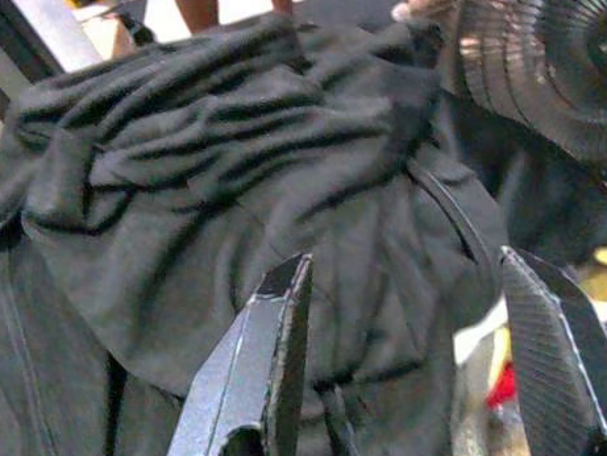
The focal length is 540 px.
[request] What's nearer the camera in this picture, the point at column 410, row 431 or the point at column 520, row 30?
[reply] The point at column 410, row 431 is closer to the camera.
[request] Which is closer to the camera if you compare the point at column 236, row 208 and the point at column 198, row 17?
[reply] the point at column 236, row 208
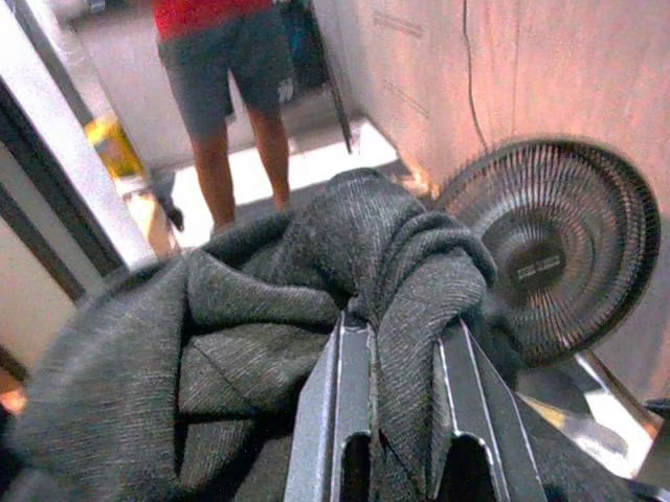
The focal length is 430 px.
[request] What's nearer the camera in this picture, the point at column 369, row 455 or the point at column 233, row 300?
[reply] The point at column 369, row 455 is closer to the camera.
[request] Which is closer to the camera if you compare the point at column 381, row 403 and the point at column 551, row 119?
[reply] the point at column 381, row 403
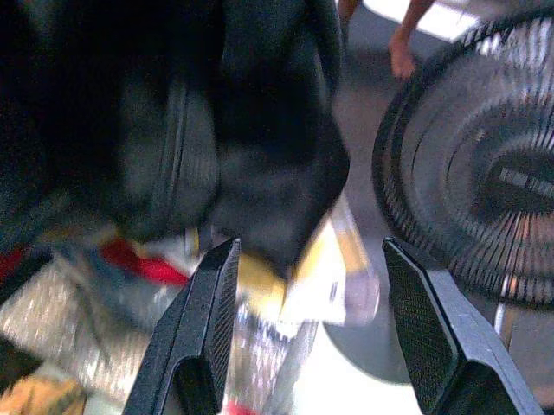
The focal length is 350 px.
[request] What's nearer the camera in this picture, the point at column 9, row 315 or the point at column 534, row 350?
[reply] The point at column 9, row 315 is closer to the camera.
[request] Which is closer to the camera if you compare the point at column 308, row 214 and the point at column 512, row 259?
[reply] the point at column 308, row 214
